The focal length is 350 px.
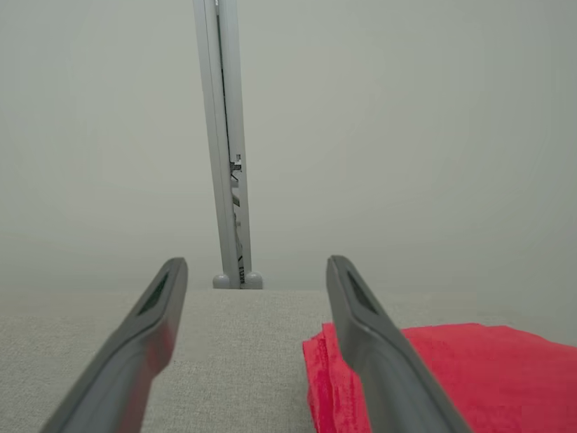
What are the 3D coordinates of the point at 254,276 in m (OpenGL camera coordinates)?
(-0.074, -0.130, -0.741)

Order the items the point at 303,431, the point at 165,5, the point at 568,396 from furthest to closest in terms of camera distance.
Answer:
1. the point at 165,5
2. the point at 303,431
3. the point at 568,396

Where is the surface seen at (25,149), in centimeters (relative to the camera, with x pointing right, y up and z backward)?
(-52.9, 13.6, -65.0)

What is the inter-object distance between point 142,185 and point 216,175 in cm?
15.2

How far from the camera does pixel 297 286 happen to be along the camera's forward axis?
75.1 cm

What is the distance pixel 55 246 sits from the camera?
2.331ft

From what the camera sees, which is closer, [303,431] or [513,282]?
[303,431]

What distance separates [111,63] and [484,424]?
71.8 cm

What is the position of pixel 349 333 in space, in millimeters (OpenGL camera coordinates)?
(15, -29, -87)

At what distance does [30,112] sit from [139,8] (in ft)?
0.955

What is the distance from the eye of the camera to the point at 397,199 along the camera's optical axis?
68.8 centimetres

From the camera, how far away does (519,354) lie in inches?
9.30

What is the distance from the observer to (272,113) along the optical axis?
64.6 cm

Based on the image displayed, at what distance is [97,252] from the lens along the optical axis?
2.347 feet

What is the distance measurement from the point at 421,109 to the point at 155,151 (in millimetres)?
493

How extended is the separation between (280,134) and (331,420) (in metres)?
0.533

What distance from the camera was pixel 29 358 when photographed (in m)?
0.311

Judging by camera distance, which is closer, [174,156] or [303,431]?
[303,431]

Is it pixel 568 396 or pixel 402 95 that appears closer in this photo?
pixel 568 396

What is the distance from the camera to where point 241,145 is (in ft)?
2.180

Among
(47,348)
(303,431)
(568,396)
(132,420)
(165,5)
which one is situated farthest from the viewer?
(165,5)

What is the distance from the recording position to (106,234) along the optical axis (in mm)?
704

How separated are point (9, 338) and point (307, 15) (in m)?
0.633
